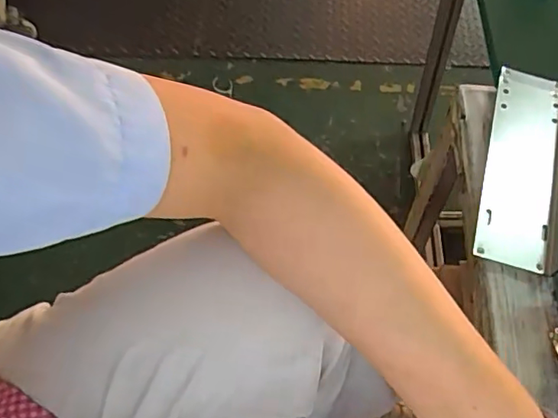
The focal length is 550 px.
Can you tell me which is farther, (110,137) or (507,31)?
(507,31)

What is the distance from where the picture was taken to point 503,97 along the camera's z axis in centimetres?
47.3

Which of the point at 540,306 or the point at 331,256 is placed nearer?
the point at 331,256

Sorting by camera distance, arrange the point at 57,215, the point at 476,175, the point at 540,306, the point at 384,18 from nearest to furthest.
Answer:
the point at 57,215
the point at 540,306
the point at 476,175
the point at 384,18

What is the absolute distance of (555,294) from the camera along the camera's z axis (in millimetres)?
393

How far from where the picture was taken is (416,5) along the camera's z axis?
5.591 ft

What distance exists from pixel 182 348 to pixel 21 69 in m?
0.173

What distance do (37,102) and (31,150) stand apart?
20 millimetres

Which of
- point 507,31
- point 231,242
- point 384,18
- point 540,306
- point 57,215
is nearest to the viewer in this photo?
point 57,215

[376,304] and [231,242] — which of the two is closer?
[376,304]

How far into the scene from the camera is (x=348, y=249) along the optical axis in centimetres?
26.5

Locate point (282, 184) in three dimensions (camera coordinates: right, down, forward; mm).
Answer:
(2, -11, 271)

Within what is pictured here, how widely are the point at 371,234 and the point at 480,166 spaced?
0.228 meters

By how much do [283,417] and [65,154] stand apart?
222mm

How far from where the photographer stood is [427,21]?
1676 millimetres

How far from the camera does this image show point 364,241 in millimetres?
264

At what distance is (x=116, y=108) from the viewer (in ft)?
0.816

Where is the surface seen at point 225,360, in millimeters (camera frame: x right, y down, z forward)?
(-31, 90, 328)

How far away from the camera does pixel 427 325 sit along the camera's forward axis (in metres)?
0.252

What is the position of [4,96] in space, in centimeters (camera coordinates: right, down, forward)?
(-9.8, -4.0, 21.9)

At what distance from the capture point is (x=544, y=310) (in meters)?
0.387

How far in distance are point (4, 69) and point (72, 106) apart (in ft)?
0.082

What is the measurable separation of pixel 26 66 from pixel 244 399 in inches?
8.78
